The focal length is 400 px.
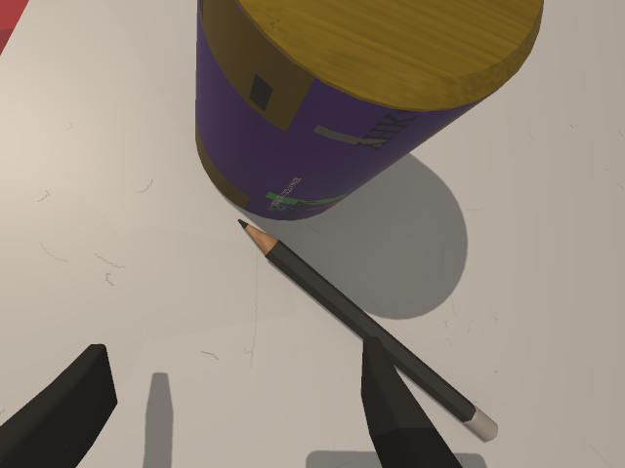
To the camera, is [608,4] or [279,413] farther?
[608,4]

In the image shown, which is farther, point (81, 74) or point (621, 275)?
point (621, 275)

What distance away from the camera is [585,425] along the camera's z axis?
0.200m

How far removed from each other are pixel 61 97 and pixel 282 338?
0.424ft

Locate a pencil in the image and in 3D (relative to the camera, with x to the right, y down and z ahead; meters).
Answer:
[372,329], at (0.025, 0.040, 0.167)

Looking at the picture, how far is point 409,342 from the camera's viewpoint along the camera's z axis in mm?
180

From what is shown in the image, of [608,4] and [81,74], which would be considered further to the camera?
[608,4]

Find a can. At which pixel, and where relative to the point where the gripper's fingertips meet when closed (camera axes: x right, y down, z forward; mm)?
[340,89], offset (27, -67, -50)

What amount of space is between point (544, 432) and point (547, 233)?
9.9cm

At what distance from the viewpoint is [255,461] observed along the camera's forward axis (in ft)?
0.503

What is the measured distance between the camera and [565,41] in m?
0.244

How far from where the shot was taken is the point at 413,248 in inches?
7.44

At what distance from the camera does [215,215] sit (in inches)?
6.49

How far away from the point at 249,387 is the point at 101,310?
6.3 cm

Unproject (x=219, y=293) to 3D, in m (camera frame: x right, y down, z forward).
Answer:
(-0.037, 0.024, 0.160)

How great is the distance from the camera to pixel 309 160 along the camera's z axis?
0.331 ft

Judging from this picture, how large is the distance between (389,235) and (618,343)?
144 mm

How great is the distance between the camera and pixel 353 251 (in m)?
0.180

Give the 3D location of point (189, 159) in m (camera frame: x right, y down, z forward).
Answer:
(-0.051, -0.031, 0.166)
